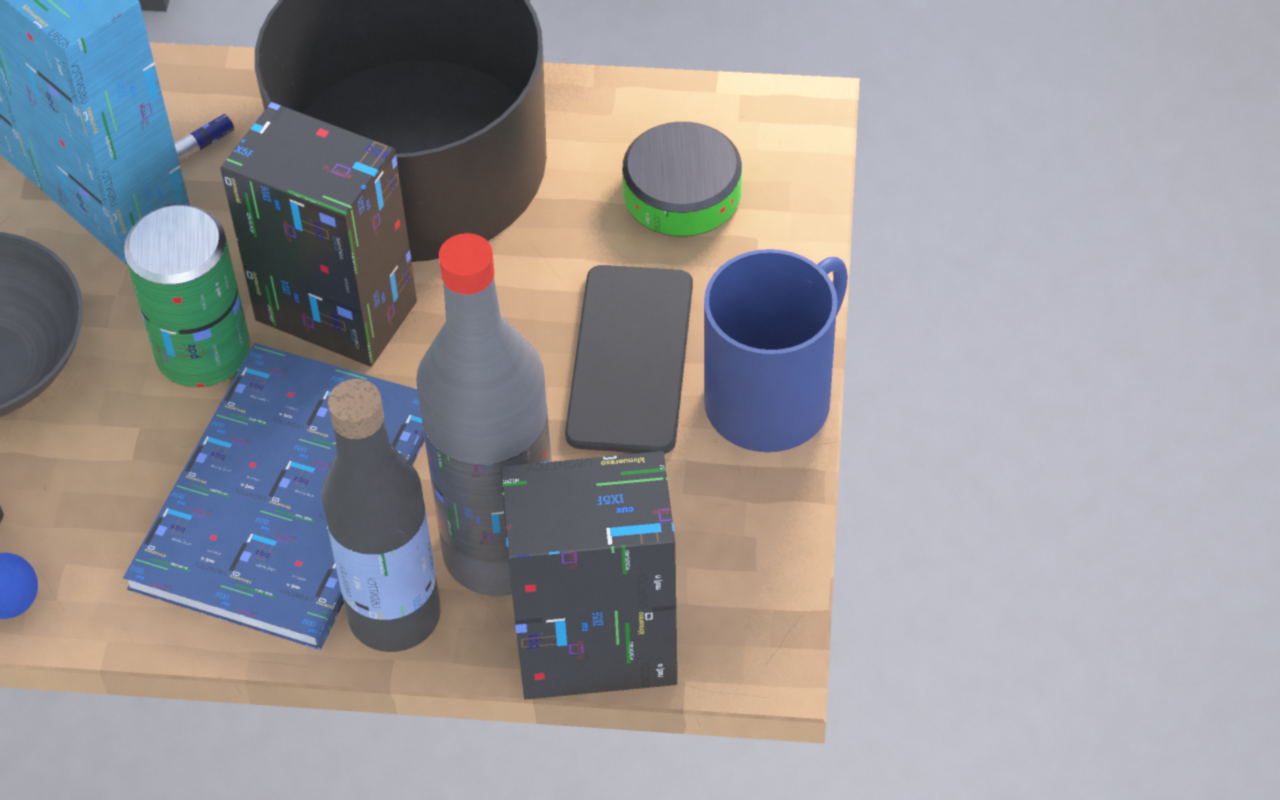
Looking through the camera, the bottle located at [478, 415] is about 4.9 ft away.
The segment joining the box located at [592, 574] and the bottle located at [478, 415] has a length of 0.4 ft.
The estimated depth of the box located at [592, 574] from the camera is 4.9 ft.
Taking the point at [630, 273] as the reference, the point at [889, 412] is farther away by 3.3 ft.
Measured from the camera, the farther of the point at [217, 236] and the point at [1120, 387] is the point at [1120, 387].
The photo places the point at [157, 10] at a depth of 10.4 ft.
